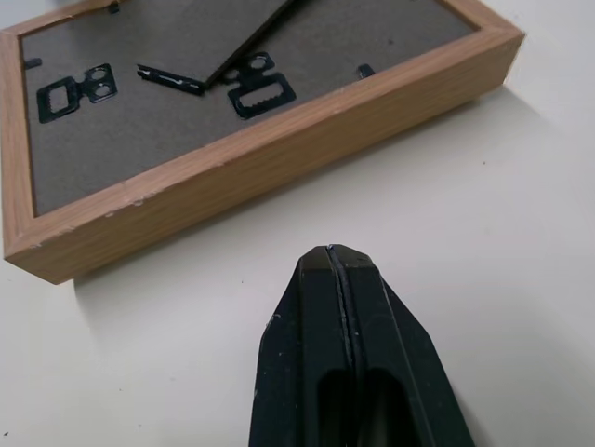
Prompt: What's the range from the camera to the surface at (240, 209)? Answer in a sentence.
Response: Measured from the camera, the surface at (240, 209) is 14.6 centimetres away.

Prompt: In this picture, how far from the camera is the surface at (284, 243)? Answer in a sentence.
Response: The scene depth at the surface at (284, 243) is 13.6 centimetres.

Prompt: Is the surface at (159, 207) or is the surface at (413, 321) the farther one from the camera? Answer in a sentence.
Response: Checking the surface at (159, 207) against the surface at (413, 321), the farther from the camera turns out to be the surface at (159, 207).

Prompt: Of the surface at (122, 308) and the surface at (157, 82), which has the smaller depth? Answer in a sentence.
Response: Measured from the camera, the closer of the surface at (122, 308) and the surface at (157, 82) is the surface at (122, 308).

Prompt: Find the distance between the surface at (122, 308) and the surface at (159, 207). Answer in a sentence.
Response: A straight line from the surface at (122, 308) to the surface at (159, 207) would be 4.1 centimetres long.

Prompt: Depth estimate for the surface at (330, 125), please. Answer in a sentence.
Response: The depth of the surface at (330, 125) is 12.9 centimetres.

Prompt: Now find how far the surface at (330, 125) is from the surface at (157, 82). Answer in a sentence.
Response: In the real scene, the surface at (157, 82) and the surface at (330, 125) are separated by 8.3 centimetres, point to point.

